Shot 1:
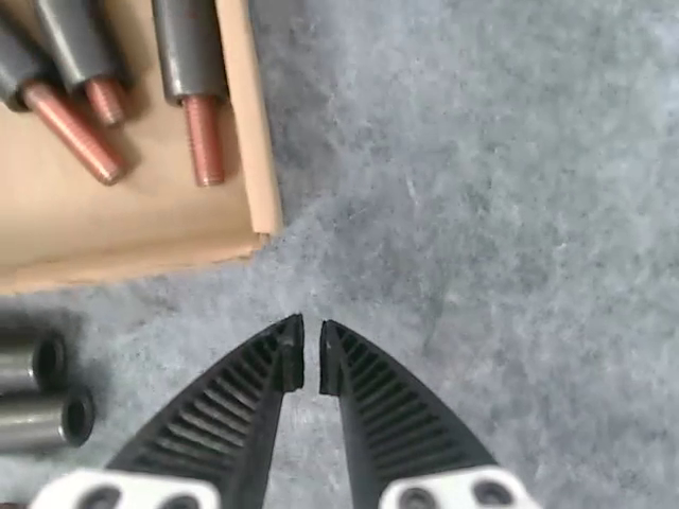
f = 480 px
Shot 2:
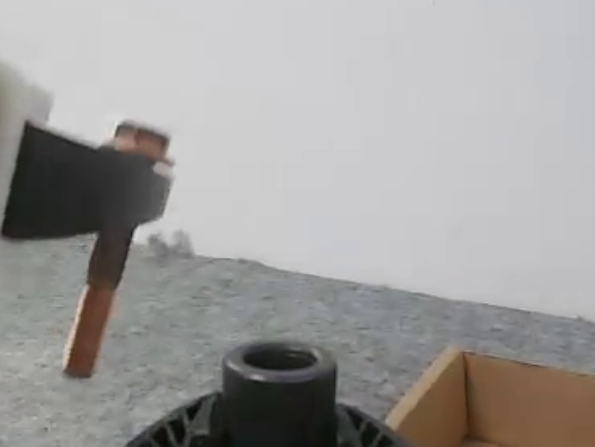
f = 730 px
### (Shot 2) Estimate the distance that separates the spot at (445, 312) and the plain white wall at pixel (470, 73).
13.6 cm

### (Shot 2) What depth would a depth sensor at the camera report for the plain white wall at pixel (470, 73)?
41.5 cm

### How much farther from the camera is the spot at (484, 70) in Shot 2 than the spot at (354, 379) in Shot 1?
30.4 cm

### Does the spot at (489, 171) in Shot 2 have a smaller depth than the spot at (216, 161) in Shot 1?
no

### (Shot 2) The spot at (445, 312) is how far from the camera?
42.1 cm

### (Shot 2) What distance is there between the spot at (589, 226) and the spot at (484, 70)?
10.4 cm

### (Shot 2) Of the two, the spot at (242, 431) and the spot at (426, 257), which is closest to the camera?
the spot at (242, 431)

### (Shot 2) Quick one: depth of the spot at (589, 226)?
40.4 cm

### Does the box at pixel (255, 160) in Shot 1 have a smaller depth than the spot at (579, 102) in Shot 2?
yes

